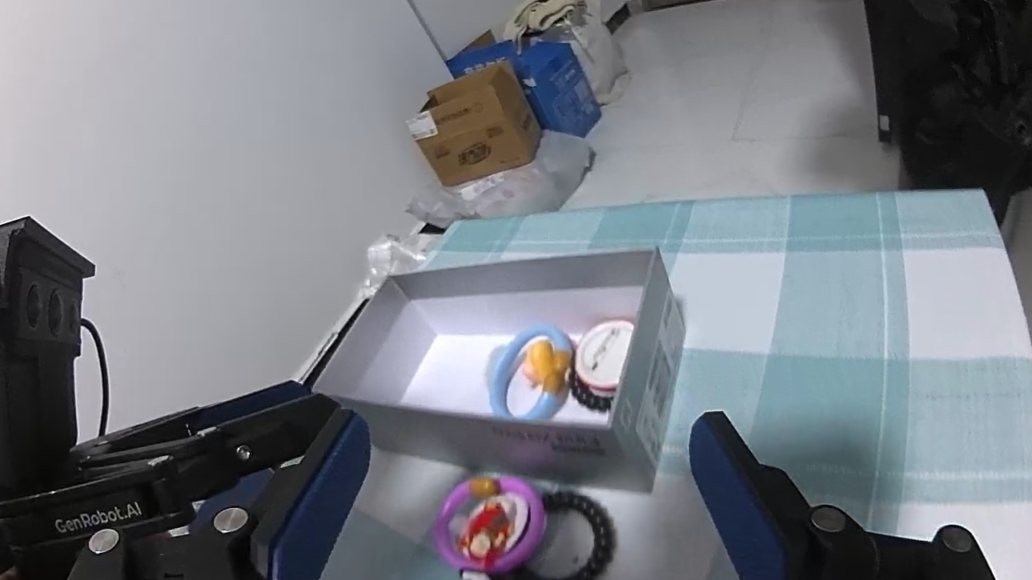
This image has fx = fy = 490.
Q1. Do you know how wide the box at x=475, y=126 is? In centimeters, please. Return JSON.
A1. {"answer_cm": 28.6}

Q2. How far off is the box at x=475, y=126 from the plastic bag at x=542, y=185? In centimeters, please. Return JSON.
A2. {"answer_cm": 21.2}

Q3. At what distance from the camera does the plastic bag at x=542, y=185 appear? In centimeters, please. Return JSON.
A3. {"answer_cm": 114.9}

